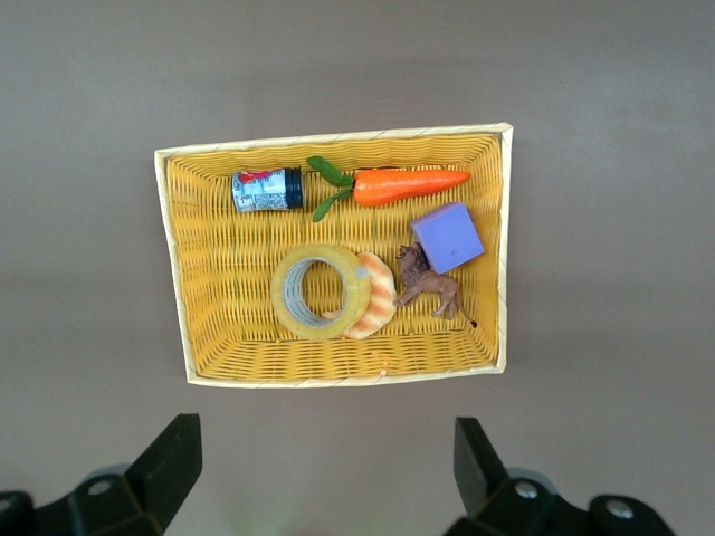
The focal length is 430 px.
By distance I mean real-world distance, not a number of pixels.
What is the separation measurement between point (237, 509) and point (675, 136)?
2.528ft

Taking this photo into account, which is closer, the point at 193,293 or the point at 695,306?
the point at 193,293

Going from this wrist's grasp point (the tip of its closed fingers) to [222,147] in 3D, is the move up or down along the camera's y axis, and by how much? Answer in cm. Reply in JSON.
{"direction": "up", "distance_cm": 19.1}

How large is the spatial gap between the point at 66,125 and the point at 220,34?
0.219m

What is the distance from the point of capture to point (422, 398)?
591 millimetres

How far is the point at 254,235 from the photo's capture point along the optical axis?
0.547 m

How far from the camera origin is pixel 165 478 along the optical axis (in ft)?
0.401

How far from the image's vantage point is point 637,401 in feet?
1.940

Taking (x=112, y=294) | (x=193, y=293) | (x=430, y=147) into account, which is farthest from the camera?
(x=112, y=294)

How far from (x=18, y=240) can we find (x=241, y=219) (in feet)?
0.949

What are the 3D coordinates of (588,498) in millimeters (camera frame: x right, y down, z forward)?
(328, 330, 616)

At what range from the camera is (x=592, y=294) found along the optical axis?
56.4cm

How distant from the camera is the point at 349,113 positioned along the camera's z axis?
0.521m

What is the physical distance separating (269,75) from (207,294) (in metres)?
0.278

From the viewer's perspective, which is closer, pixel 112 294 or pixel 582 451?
pixel 112 294

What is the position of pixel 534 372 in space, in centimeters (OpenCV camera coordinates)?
(23.6, 13.9, 58.4)

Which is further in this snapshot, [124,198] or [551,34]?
[124,198]

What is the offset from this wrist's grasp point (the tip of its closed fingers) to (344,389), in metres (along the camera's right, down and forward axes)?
(-0.010, 0.103, 0.425)

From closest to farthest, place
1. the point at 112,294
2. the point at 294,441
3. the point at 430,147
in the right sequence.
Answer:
1. the point at 430,147
2. the point at 112,294
3. the point at 294,441

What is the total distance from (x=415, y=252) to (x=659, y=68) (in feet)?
1.203

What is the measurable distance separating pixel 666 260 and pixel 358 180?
41.4 cm

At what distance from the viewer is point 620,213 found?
545mm

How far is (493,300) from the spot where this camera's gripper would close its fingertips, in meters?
0.388

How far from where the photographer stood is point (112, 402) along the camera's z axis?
1.937ft

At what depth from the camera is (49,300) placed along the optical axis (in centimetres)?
56.2

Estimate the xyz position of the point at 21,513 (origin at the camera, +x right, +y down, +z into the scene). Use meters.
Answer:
(-0.078, 0.056, 0.099)

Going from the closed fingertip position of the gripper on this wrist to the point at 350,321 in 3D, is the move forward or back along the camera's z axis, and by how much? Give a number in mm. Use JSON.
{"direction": "forward", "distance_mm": 326}
